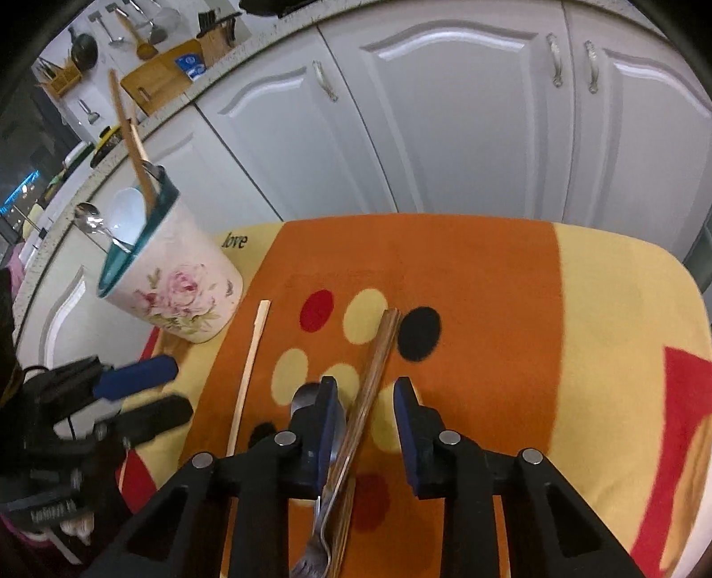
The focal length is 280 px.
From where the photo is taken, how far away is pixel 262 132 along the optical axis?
635 mm

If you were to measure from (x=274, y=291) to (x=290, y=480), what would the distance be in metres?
0.189

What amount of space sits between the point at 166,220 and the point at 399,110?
502 mm

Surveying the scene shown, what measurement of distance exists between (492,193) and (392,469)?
2.049 ft

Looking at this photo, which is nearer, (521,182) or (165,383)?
(165,383)

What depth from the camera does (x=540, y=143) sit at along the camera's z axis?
399mm

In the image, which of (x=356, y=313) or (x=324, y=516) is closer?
(x=324, y=516)

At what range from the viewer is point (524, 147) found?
42.6 cm

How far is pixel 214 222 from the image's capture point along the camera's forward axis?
2.410 ft

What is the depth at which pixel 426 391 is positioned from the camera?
0.141m

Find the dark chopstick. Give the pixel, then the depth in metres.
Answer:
[373, 376], 0.154 metres

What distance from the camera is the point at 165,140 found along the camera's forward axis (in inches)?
20.79

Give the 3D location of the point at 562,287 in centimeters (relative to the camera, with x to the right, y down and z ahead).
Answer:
(13.2, -0.5, 14.0)

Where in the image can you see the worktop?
[602, 312]

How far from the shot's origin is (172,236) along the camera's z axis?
173 mm

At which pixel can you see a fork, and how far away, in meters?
(317, 550), 0.097 meters

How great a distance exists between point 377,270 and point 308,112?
54.6 cm

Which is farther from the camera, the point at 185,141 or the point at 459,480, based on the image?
the point at 185,141

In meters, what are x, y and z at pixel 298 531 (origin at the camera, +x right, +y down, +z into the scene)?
(-0.035, 0.142, 0.113)

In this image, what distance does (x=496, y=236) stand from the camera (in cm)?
18.1
